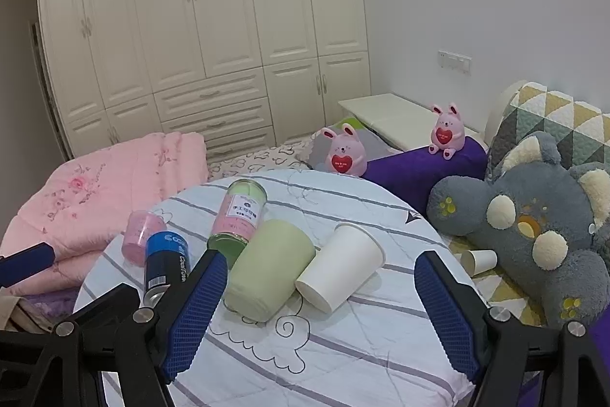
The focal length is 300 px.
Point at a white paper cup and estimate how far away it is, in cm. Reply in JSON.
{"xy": [350, 255], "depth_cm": 31.0}
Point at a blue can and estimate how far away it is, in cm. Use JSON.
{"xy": [167, 264], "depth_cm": 31.6}
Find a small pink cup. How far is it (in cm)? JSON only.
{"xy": [142, 222], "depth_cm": 39.9}
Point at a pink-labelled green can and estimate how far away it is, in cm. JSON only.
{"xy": [239, 213], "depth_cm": 39.0}
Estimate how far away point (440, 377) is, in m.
0.22
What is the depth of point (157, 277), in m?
0.29
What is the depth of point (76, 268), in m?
0.71
